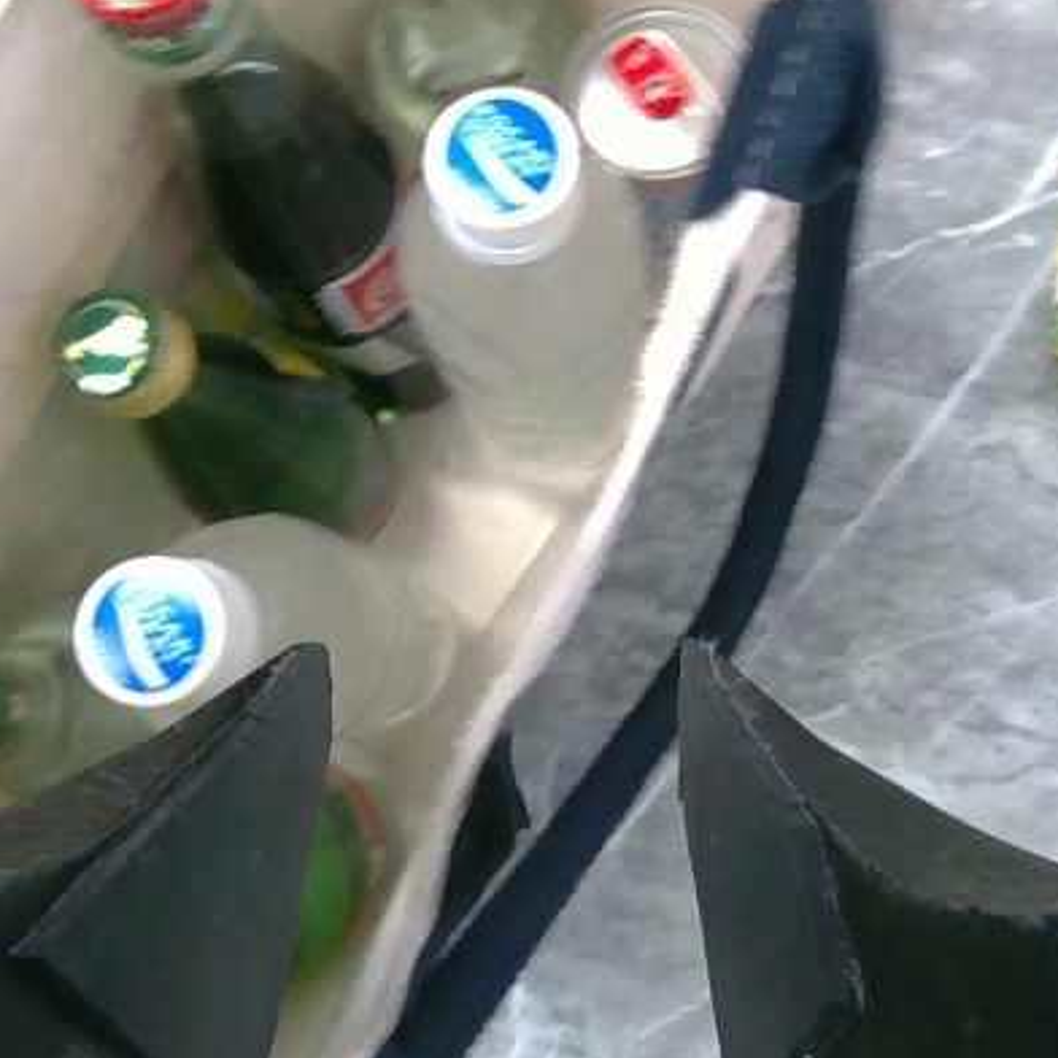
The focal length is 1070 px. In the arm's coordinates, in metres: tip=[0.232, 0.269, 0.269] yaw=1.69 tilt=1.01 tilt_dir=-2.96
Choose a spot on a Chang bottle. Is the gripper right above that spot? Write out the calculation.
Chang bottle: pixel (255, 427)
Spot straight below the gripper: (595, 674)
Error right in the image ≈ -0.086 m
Error up in the image ≈ 0.067 m
Image right, in the arm's axes = (cos(yaw), sin(yaw)) = (cos(1.69), sin(1.69)) = (-0.119, 0.993)
Image up, in the arm's axes = (-sin(yaw), cos(yaw)) = (-0.993, -0.119)
Move = error right × image right + error up × image up = -0.086 × (-0.119, 0.993) + 0.067 × (-0.993, -0.119) = (-0.056, -0.093) m
Goal = tip + move = (0.232, 0.269) + (-0.056, -0.093) = (0.176, 0.176) m
Distance to move = √((-0.056)² + (-0.093)²) = 0.109 m
Lined up (within 0.02 m)? 0.109 ≥ 0.02, so no
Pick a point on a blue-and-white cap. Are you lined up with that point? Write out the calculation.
Blue-and-white cap: pixel (500, 163)
Spot straight below the gripper: (595, 674)
Error right in the image ≈ -0.007 m
Error up in the image ≈ 0.102 m
Image right, in the arm's axes = (cos(yaw), sin(yaw)) = (cos(1.69), sin(1.69)) = (-0.119, 0.993)
Image up, in the arm's axes = (-sin(yaw), cos(yaw)) = (-0.993, -0.119)
Move = error right × image right + error up × image up = -0.007 × (-0.119, 0.993) + 0.102 × (-0.993, -0.119) = (-0.100, -0.019) m
Goal = tip + move = (0.232, 0.269) + (-0.100, -0.019) = (0.132, 0.250) m
Distance to move = √((-0.100)² + (-0.019)²) = 0.102 m
Lined up (within 0.02 m)? 0.102 ≥ 0.02, so no
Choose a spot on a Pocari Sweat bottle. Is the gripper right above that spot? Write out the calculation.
Pocari Sweat bottle: pixel (524, 249)
Spot straight below the gripper: (595, 674)
Error right in the image ≈ -0.004 m
Error up in the image ≈ 0.089 m
Image right, in the arm's axes = (cos(yaw), sin(yaw)) = (cos(1.69), sin(1.69)) = (-0.119, 0.993)
Image up, in the arm's axes = (-sin(yaw), cos(yaw)) = (-0.993, -0.119)
Move = error right × image right + error up × image up = -0.004 × (-0.119, 0.993) + 0.089 × (-0.993, -0.119) = (-0.088, -0.015) m
Goal = tip + move = (0.232, 0.269) + (-0.088, -0.015) = (0.144, 0.254) m
Distance to move = √((-0.088)² + (-0.015)²) = 0.089 m
Lined up (within 0.02 m)? 0.089 ≥ 0.02, so no
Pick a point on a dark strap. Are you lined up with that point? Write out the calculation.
Dark strap: pixel (805, 103)
Spot straight below the gripper: (595, 674)
Error right in the image ≈ 0.045 m
Error up in the image ≈ 0.085 m
Image right, in the arm's axes = (cos(yaw), sin(yaw)) = (cos(1.69), sin(1.69)) = (-0.119, 0.993)
Image up, in the arm's axes = (-sin(yaw), cos(yaw)) = (-0.993, -0.119)
Move = error right × image right + error up × image up = 0.045 × (-0.119, 0.993) + 0.085 × (-0.993, -0.119) = (-0.090, 0.035) m
Goal = tip + move = (0.232, 0.269) + (-0.090, 0.035) = (0.142, 0.304) m
Distance to move = √((-0.090)² + 0.035²) = 0.097 m
Lined up (within 0.02 m)? 0.097 ≥ 0.02, so no
